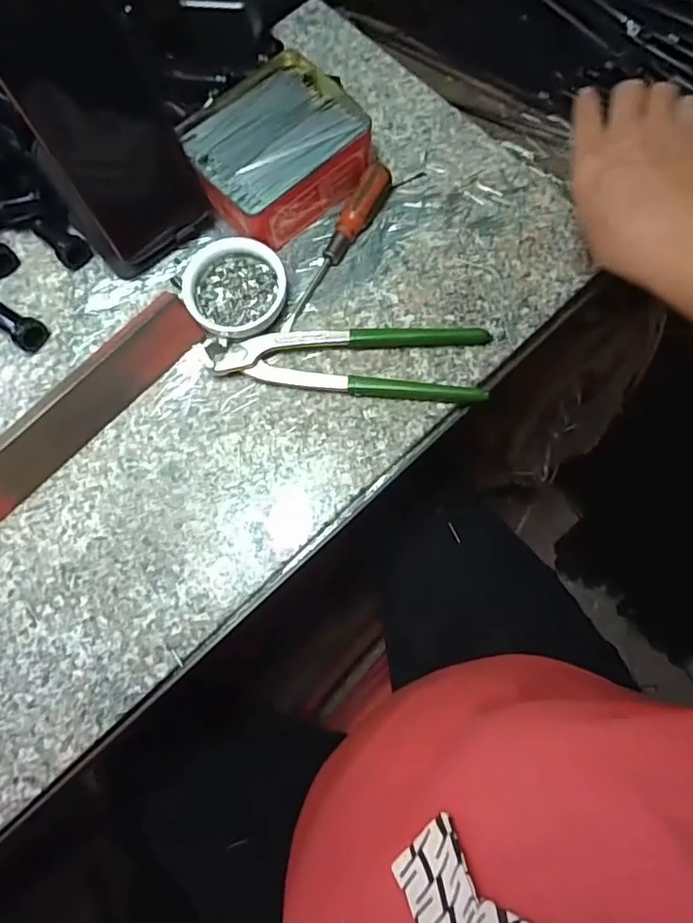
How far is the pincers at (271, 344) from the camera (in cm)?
40.8
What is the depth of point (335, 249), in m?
0.416
